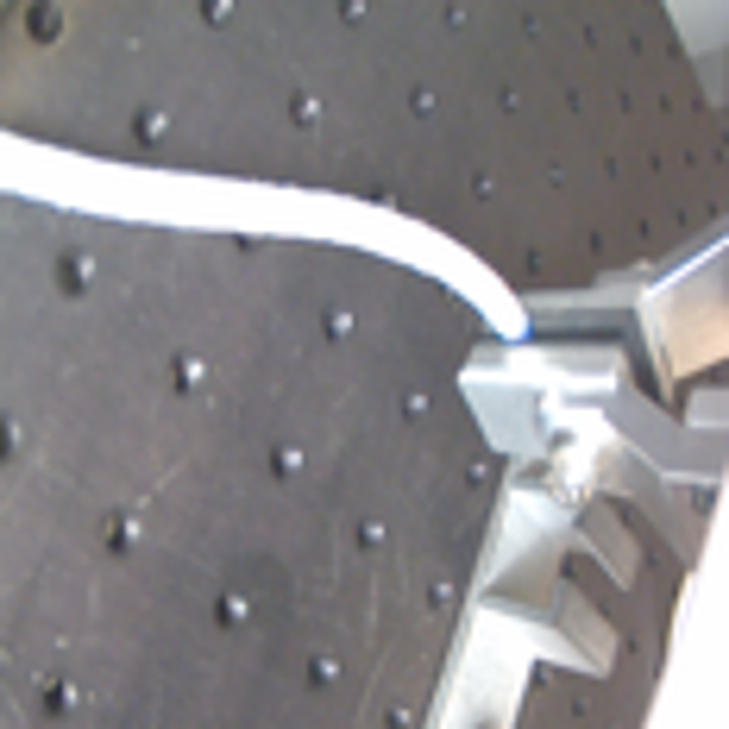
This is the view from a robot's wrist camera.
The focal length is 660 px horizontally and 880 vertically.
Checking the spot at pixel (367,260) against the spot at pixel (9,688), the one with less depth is the spot at pixel (9,688).
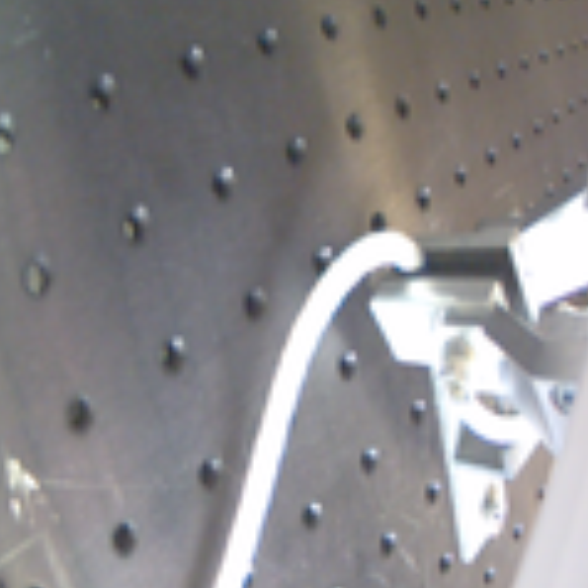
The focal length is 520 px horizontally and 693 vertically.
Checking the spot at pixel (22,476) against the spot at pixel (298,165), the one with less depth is the spot at pixel (22,476).
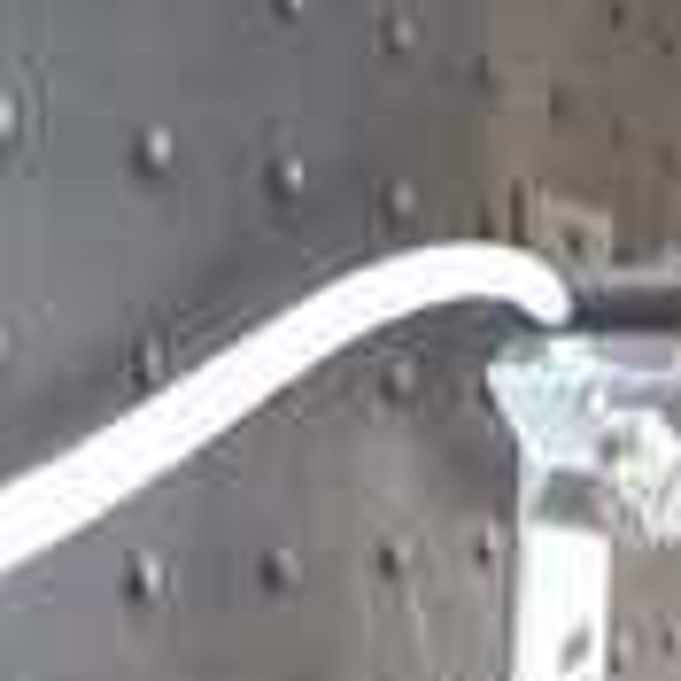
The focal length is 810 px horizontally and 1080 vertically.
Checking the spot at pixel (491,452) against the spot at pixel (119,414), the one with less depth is the spot at pixel (119,414).
